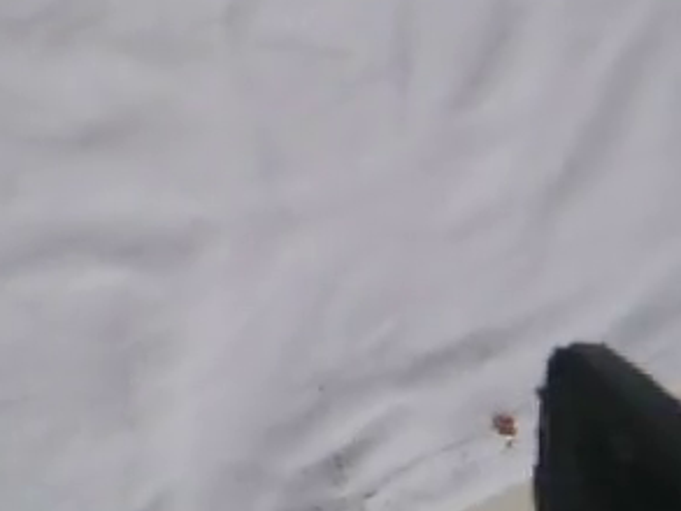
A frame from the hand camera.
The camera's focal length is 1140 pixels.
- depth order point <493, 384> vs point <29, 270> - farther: Point <493, 384>
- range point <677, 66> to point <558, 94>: 37 millimetres
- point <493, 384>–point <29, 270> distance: 128 millimetres
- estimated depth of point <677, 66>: 320 millimetres
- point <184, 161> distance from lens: 279 millimetres
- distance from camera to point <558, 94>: 309 millimetres
